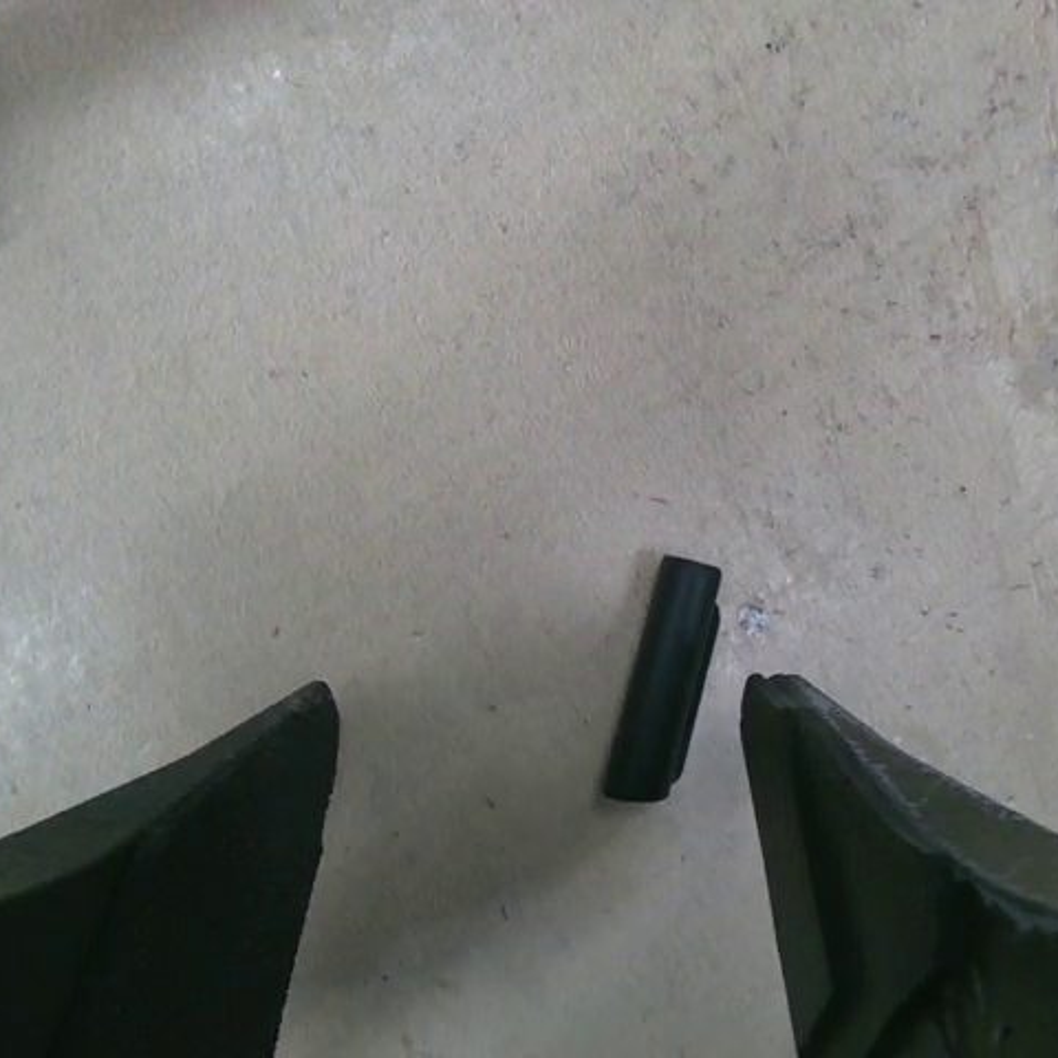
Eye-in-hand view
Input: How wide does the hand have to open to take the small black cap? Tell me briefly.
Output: About 1.3 cm across.
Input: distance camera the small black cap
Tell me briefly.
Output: 16.4 cm or so.
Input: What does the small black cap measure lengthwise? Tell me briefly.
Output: Roughly 4.3 cm.
